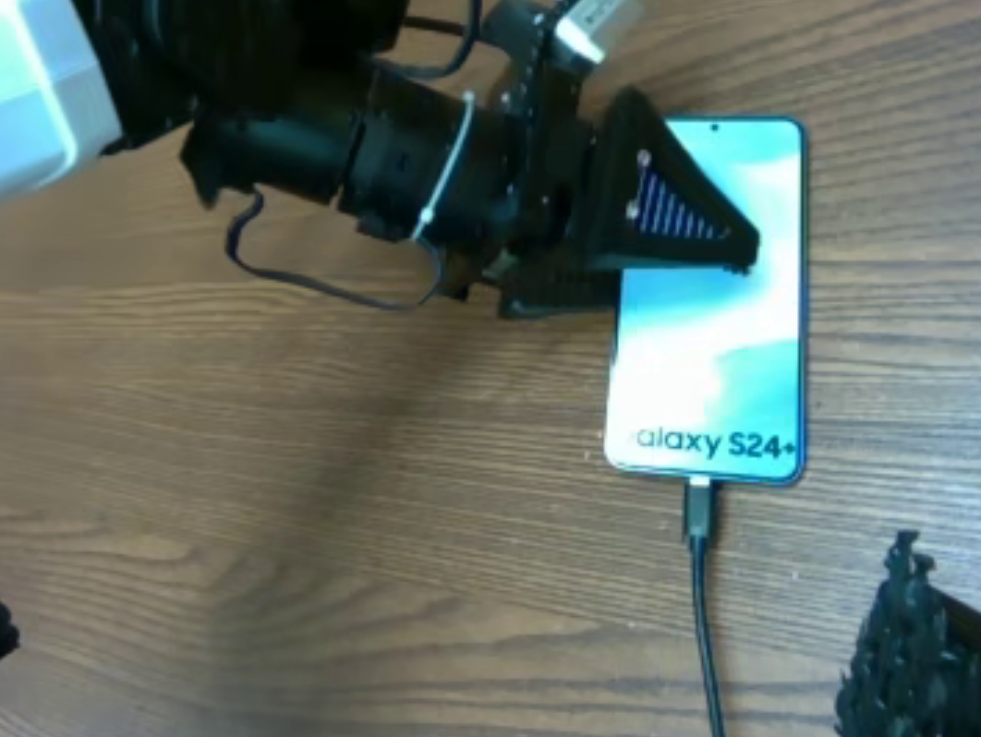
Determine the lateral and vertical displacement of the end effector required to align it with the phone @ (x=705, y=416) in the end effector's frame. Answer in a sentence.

In the tool frame, pointing the fingers straight at the phone @ (x=705, y=416) calls for a shift of 11.2 centimeters right and 13.1 centimeters down.

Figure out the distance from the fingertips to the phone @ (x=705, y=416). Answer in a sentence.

From the end effector fingertips to the phone @ (x=705, y=416) it is 30.0 centimeters.

